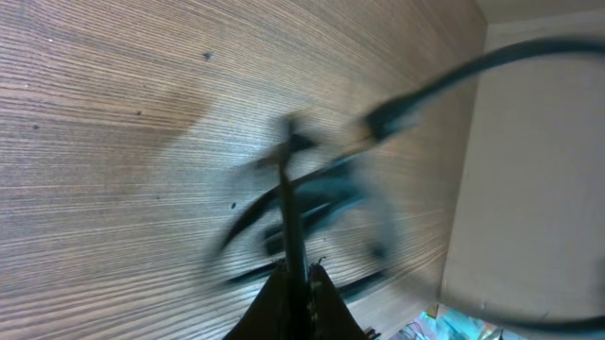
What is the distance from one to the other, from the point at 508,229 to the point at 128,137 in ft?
2.840

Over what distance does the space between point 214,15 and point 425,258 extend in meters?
0.704

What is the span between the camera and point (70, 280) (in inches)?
8.78

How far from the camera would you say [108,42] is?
0.711 feet

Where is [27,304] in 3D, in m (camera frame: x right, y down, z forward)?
(-0.189, 0.092, 0.208)

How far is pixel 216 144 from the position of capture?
0.293 meters

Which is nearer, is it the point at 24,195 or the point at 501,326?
the point at 24,195

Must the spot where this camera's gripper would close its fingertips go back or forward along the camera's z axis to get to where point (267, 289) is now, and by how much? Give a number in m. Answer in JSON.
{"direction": "back", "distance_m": 0.021}

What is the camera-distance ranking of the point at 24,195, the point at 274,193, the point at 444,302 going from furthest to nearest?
the point at 444,302, the point at 274,193, the point at 24,195

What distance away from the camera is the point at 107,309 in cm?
24.4

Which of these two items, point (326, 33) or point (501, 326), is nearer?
point (326, 33)

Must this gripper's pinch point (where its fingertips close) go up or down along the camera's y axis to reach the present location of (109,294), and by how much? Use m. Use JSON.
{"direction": "down", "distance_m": 0.065}

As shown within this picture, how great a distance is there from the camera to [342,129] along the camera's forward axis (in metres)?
0.428

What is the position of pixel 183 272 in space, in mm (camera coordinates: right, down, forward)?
(-113, 96, 288)

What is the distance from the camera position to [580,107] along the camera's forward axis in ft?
2.247

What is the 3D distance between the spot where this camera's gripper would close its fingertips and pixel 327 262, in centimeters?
37.4

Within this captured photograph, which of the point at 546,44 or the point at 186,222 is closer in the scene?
the point at 186,222

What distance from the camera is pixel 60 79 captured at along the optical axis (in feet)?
0.660

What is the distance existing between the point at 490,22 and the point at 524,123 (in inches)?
10.97

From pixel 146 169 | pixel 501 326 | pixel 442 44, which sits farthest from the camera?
pixel 501 326

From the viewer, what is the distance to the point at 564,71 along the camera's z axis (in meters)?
0.705

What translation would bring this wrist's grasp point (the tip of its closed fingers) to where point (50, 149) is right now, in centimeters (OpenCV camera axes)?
(-16.8, -4.8, 10.8)

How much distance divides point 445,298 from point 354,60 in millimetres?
766

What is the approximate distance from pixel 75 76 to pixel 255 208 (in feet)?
0.649

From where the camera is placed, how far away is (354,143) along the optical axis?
17.92 inches

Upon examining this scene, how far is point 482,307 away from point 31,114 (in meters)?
0.985

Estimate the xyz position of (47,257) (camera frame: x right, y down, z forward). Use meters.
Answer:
(-0.178, 0.060, 0.211)
